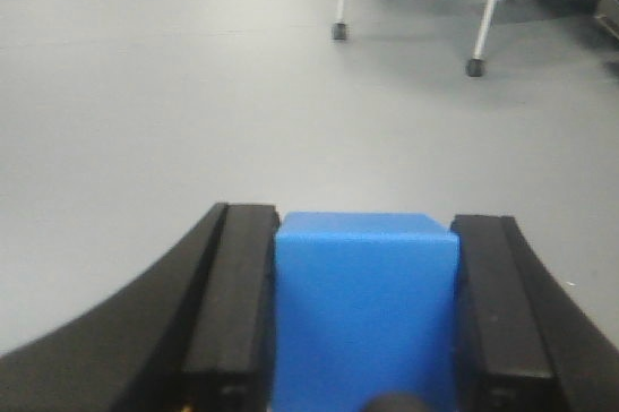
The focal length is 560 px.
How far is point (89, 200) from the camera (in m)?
1.30
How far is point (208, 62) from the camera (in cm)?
168.6
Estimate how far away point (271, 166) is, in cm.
141.6
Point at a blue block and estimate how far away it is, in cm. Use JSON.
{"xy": [364, 314], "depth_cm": 11.0}
